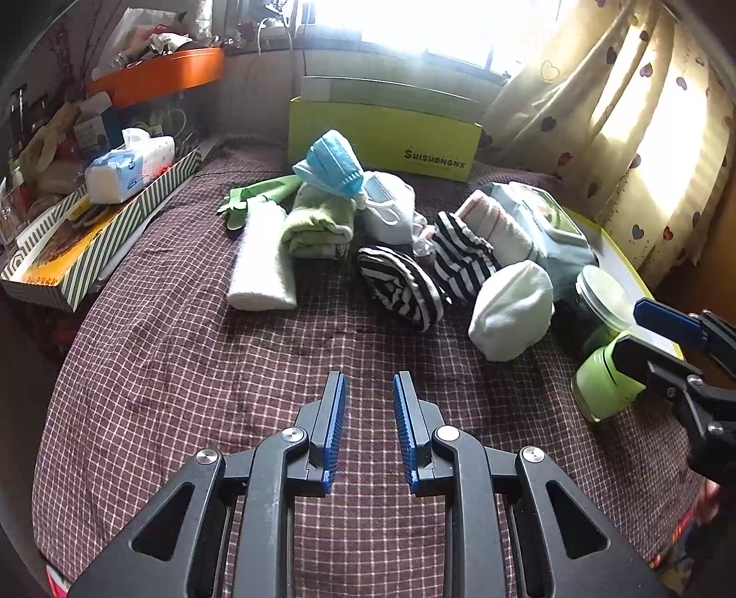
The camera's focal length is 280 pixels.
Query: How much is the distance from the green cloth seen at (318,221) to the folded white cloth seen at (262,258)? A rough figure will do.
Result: 5 cm.
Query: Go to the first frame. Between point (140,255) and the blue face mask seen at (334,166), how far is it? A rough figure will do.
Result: 20 cm.
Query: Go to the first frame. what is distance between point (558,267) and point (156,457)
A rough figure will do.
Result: 32 cm.
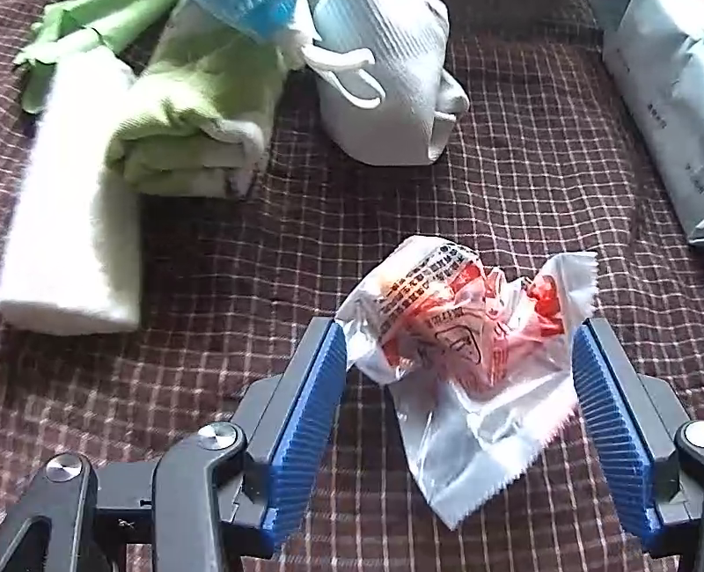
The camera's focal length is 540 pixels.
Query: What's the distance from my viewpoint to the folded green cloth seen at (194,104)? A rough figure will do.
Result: 15 cm.
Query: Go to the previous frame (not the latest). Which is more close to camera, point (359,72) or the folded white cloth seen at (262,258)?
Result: The folded white cloth seen at (262,258).
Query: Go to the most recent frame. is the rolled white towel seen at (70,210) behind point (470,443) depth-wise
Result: Yes.
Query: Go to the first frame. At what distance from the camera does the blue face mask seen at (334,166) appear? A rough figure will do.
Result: 21 cm.
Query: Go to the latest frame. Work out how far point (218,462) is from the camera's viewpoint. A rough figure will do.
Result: 8 cm.
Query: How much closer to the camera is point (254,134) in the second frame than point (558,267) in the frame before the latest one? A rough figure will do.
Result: 5 cm.
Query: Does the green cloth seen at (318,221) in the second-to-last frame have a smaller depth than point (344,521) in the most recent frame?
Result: No.
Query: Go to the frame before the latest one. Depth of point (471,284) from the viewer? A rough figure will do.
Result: 19 cm.
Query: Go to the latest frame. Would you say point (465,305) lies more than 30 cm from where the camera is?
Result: No.
